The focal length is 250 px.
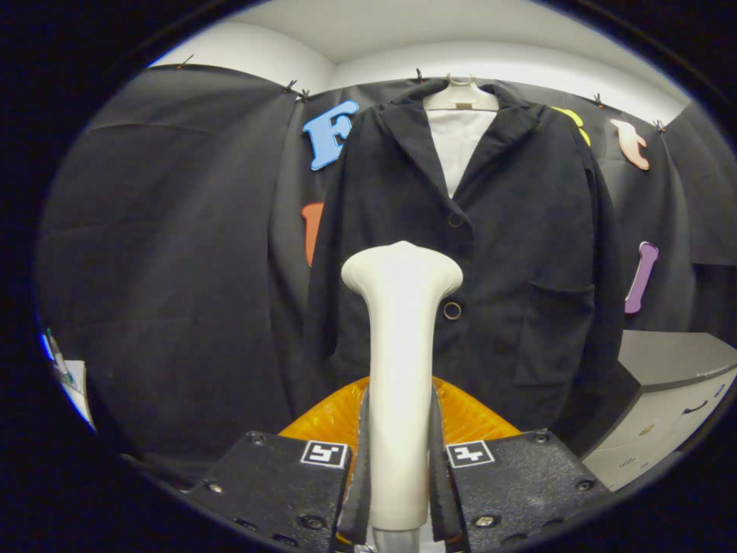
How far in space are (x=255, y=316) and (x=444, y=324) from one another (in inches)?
30.57

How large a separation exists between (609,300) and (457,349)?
0.24m

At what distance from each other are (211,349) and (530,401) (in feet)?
3.00

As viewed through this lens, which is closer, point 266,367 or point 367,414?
point 367,414

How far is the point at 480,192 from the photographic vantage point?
0.895ft

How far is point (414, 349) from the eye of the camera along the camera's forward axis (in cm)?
11.9

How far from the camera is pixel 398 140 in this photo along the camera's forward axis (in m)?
0.30

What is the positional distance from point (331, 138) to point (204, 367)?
3.613 ft

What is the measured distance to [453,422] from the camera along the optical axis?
8.2 cm

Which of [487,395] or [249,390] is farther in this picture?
[249,390]

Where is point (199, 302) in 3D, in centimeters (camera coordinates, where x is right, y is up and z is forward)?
(-57.5, -9.4, 68.3)

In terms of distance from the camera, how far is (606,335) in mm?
210

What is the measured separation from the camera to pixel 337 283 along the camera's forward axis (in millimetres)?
365

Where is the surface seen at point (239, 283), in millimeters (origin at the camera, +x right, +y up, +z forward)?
(-467, -28, 799)

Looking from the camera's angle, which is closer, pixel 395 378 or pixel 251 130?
pixel 395 378

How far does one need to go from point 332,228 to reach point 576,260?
35.2 centimetres

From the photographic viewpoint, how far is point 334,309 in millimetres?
372

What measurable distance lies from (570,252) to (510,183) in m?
0.13

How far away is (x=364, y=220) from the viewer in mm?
338

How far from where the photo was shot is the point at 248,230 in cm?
81.4

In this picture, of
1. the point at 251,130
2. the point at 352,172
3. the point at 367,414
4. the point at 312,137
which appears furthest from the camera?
the point at 312,137

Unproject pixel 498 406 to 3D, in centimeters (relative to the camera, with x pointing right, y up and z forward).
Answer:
(15.7, -19.1, 23.8)

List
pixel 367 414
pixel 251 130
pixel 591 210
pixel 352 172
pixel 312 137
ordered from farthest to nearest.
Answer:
pixel 312 137 > pixel 251 130 > pixel 352 172 > pixel 591 210 > pixel 367 414
